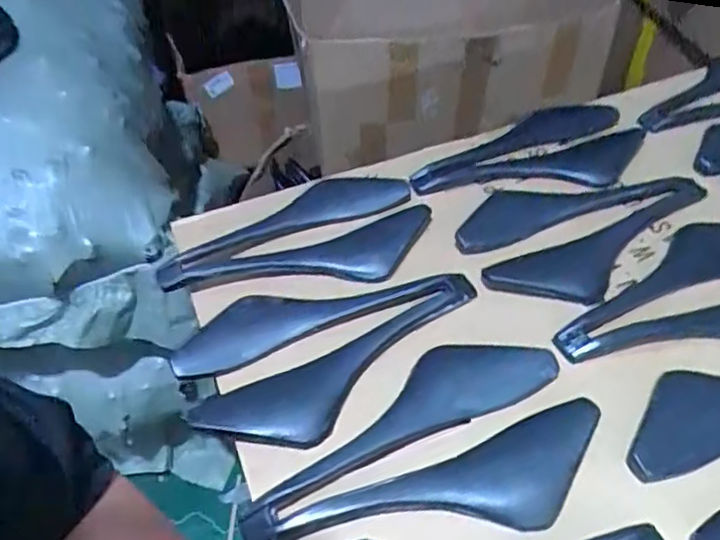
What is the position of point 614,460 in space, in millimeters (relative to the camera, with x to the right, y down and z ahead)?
(156, 117, 378)

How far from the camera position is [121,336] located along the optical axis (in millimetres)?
962

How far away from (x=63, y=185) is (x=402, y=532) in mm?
714

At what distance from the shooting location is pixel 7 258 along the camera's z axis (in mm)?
844

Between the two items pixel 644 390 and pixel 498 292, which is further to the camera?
pixel 498 292

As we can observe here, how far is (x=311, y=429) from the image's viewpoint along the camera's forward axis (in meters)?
0.41

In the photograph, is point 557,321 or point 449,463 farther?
point 557,321

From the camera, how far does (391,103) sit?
1.00 meters

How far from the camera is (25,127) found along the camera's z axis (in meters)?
0.91

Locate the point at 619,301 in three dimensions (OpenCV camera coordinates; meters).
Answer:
(0.190, 0.023, 0.452)

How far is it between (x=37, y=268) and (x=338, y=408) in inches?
24.13

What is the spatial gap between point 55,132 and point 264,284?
22.98 inches

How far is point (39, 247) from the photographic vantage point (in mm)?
862

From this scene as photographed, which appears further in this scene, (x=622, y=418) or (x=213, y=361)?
(x=213, y=361)

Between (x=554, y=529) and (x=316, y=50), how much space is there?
0.67 metres

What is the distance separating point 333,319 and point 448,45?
0.60 meters

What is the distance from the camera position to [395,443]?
0.40 m

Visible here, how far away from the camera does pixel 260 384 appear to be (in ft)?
1.44

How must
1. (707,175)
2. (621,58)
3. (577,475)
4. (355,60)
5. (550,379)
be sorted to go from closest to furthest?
(577,475), (550,379), (707,175), (355,60), (621,58)

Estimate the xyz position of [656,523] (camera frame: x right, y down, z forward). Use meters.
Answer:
(0.171, 0.146, 0.355)

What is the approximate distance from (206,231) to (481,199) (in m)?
0.24

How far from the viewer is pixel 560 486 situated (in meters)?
0.38

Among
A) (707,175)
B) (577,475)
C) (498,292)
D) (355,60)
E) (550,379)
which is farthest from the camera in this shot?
(355,60)
